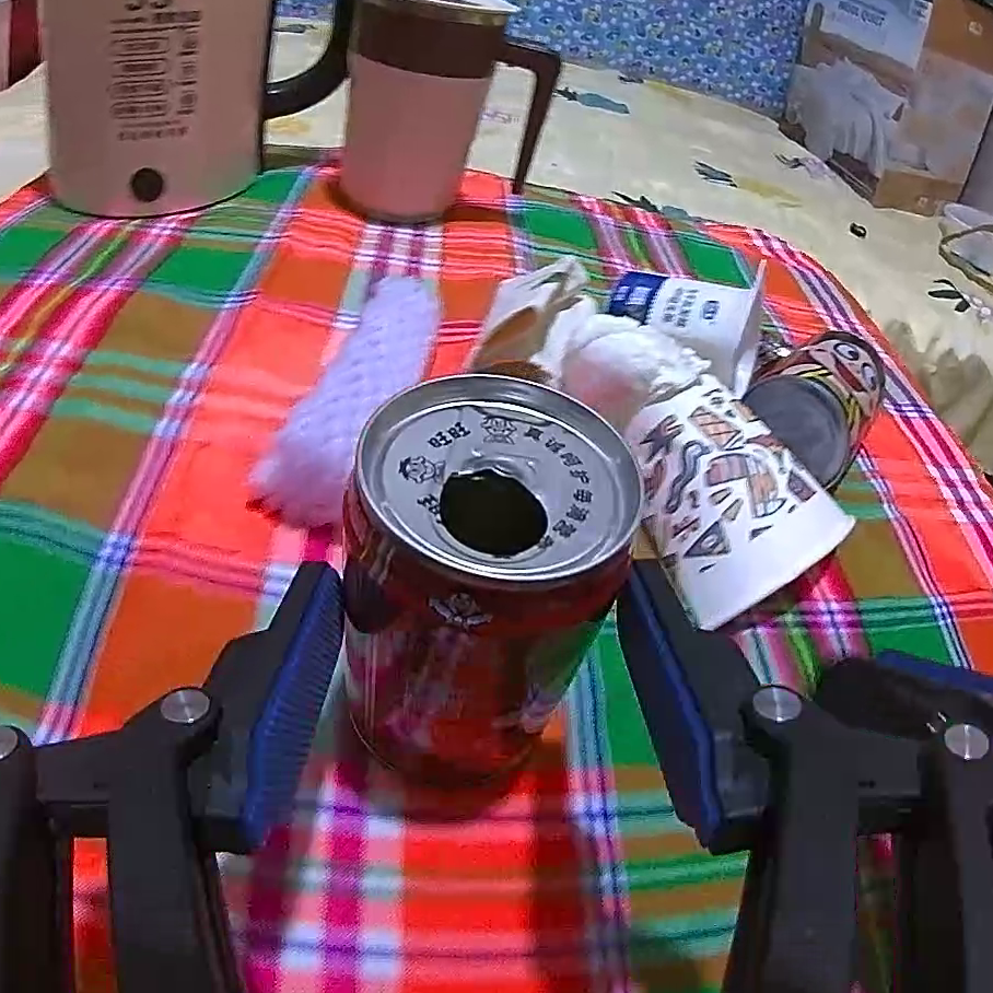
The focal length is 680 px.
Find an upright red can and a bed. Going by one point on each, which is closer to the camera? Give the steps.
Upright red can: at (481, 575), depth ≈ 9.1 cm
Bed: at (708, 127), depth ≈ 122.4 cm
Depths: 9.1 < 122.4
Answer: upright red can
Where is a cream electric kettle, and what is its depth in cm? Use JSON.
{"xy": [153, 69], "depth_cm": 28.8}
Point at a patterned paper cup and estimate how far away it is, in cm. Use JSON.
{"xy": [742, 507], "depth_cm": 20.3}
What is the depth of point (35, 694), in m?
0.129
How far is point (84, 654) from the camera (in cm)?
14.3
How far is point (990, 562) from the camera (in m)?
0.243
